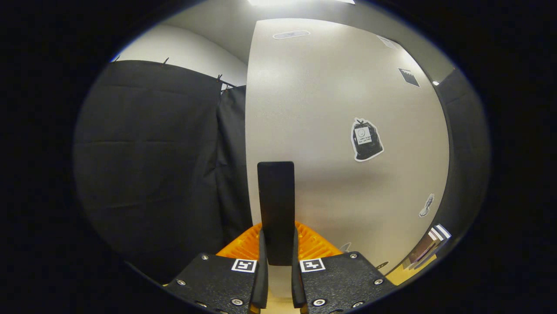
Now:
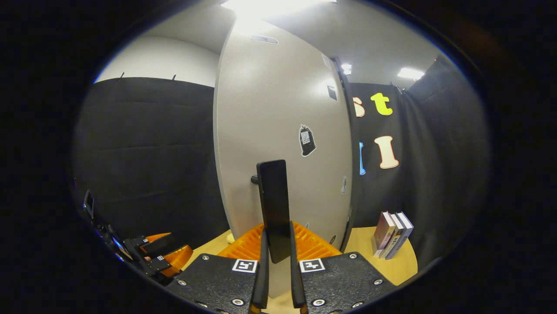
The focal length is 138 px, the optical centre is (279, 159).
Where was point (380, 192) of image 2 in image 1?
hidden
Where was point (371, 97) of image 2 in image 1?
hidden
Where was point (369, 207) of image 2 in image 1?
hidden
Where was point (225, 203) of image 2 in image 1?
moved
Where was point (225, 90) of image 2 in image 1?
moved
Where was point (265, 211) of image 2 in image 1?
on the gripper
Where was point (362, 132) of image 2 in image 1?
hidden
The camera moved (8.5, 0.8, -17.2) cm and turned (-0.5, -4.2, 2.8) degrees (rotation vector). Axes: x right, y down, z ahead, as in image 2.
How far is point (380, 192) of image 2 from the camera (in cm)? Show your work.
In image 1: hidden, so can't triangulate
Estimated depth ~ 85.0 cm
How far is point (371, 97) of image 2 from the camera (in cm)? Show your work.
In image 1: hidden, so can't triangulate
Estimated depth ~ 95.5 cm
